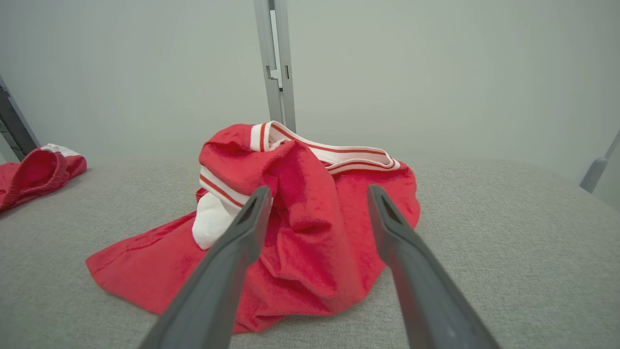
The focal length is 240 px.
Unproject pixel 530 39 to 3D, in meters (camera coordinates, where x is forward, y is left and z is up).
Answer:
(0.567, -0.549, 0.334)

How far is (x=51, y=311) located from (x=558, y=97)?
106.3 cm

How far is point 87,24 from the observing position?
2.185ft

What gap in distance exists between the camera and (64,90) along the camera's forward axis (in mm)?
779

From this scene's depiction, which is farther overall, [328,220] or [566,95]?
[566,95]

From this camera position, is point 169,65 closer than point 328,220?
No

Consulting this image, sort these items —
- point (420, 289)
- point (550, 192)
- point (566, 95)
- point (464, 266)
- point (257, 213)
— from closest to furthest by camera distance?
point (420, 289) → point (257, 213) → point (464, 266) → point (550, 192) → point (566, 95)

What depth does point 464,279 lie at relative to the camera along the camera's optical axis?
219 mm

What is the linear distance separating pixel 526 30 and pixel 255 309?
82.6cm

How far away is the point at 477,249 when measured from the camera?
9.76 inches

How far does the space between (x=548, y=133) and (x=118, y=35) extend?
1.29 meters

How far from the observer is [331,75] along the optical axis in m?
0.67

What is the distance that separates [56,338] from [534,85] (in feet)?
3.27

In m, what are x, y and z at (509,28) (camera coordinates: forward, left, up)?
(0.562, -0.491, 0.357)

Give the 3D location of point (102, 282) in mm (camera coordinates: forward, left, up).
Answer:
(212, 190, -100)

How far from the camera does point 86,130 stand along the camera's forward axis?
84.7 centimetres

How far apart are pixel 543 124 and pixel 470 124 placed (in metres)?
0.21

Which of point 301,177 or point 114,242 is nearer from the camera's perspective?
point 301,177

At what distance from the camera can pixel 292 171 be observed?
21.3 centimetres

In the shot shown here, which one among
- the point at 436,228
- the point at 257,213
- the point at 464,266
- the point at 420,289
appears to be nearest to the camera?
the point at 420,289

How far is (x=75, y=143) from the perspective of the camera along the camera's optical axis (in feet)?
2.89

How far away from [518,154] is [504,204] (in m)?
0.55

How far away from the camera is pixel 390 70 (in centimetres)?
64.0
